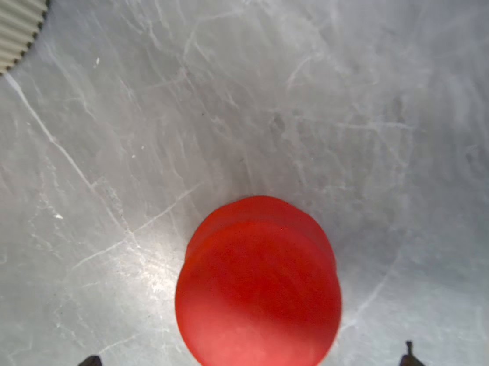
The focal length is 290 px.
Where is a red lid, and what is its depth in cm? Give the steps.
Position in the image: (257, 293)
Endpoints: (174, 307), (338, 279)
Apparent size = √((338 - 174)² + (307 - 279)²) = 166 px
Physical size ≈ 6.4 cm
Distance = focal length × physical size / apparent size = 290 × 6.4 / 166 = 11.2 cm
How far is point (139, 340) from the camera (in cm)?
15.1
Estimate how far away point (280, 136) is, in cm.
13.1
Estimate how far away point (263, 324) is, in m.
0.111
